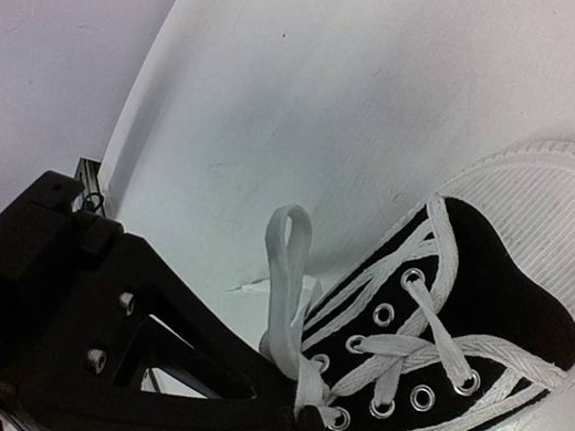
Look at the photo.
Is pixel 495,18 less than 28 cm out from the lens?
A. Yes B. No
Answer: A
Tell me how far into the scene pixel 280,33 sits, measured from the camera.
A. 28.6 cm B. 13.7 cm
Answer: A
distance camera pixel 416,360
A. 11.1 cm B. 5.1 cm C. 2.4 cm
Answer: A
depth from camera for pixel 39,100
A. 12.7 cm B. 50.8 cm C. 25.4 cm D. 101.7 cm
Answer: B
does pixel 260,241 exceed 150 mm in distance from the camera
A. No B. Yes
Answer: B
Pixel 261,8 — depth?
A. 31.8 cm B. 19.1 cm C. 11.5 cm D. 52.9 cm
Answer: A
